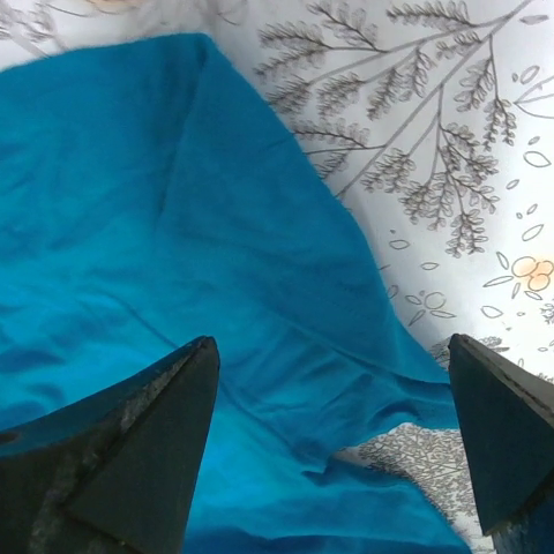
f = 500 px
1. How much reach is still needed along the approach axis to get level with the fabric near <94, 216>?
53 mm.
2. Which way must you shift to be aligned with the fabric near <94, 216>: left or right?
From what I can see, left.
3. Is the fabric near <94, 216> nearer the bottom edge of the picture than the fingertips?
No.
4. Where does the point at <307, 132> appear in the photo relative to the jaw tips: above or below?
In the photo, the point at <307, 132> is above the jaw tips.
